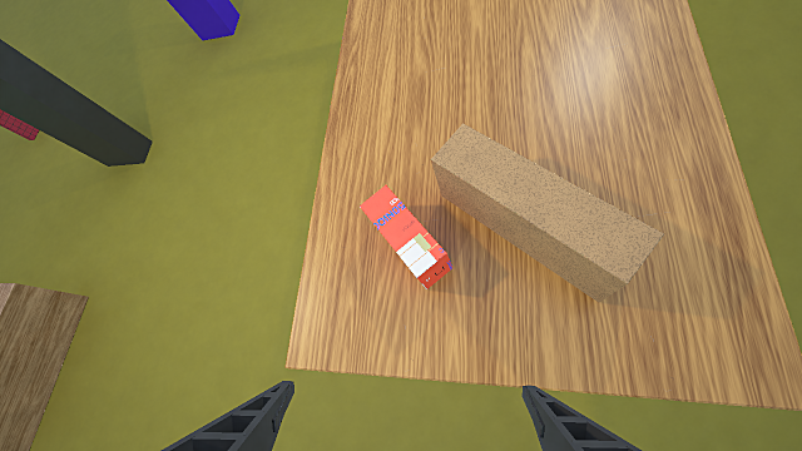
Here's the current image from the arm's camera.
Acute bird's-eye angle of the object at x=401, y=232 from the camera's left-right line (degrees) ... 53
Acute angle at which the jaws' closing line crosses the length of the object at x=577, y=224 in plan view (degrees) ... 41
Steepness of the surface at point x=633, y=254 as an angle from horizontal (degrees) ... 0
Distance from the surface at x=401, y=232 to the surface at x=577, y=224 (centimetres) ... 19.1
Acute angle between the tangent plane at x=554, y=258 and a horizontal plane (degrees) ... 90
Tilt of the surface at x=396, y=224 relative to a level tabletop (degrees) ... 0
